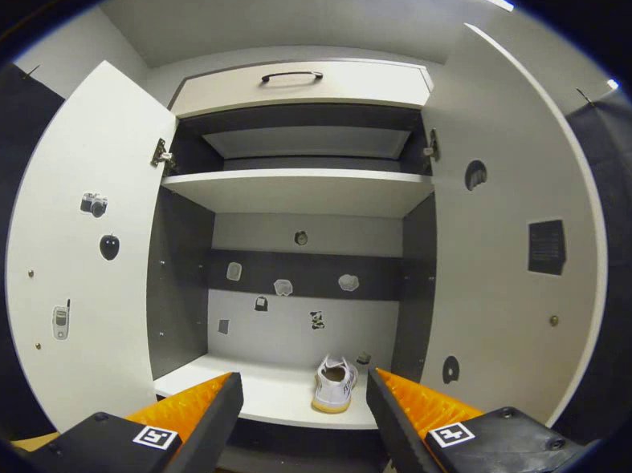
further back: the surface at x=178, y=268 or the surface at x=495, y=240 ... the surface at x=178, y=268
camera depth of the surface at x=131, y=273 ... 32.2 centimeters
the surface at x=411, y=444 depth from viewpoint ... 5.7 centimeters
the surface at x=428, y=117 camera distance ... 36.3 centimeters
